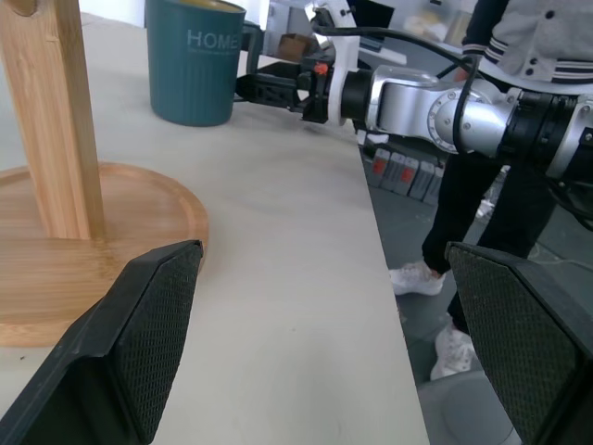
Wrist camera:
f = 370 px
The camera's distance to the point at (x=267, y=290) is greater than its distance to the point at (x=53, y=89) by 70 millimeters.
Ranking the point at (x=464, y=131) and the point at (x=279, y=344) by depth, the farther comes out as the point at (x=464, y=131).
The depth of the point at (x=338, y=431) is 155 millimeters.
